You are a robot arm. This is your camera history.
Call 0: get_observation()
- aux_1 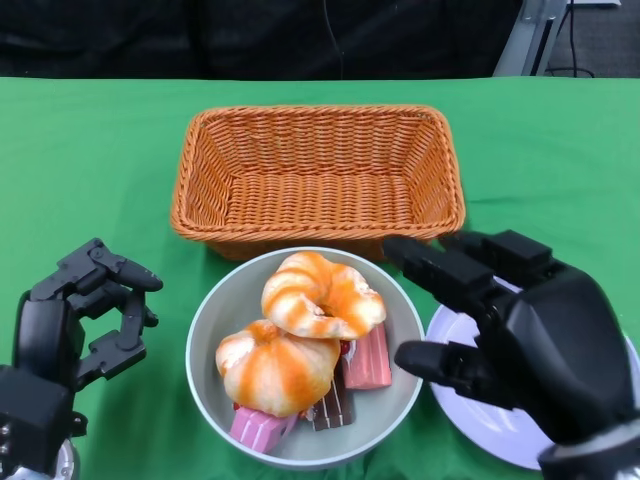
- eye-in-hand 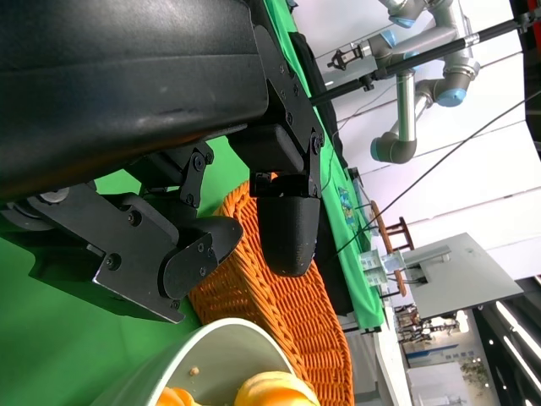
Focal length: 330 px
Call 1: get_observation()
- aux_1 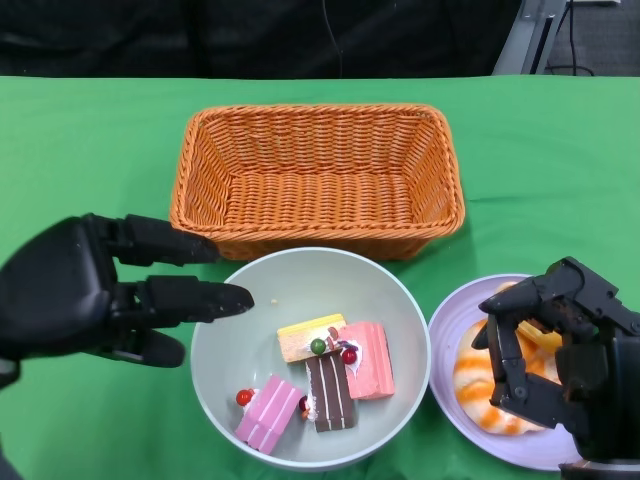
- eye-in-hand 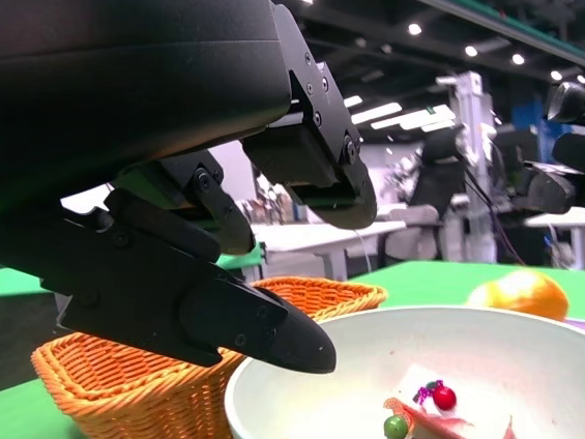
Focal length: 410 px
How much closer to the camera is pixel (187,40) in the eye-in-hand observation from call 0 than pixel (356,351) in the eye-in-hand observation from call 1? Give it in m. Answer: 0.22 metres
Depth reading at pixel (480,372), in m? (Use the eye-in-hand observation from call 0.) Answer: about 4.68 metres
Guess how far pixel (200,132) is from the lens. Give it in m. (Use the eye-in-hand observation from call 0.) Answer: about 0.07 metres
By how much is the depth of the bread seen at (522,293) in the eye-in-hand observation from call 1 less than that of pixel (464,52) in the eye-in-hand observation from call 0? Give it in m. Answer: 1.13 metres
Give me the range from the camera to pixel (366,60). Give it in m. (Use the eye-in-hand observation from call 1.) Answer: about 5.27 metres
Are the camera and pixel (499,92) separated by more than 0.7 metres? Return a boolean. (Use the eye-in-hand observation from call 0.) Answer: true
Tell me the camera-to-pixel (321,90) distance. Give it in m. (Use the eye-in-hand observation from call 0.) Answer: about 1.21 metres
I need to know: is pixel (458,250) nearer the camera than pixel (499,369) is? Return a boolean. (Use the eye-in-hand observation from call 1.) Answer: false
